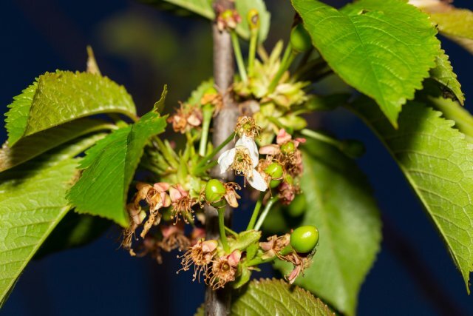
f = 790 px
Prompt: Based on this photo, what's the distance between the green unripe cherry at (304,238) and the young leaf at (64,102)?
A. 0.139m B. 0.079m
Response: B

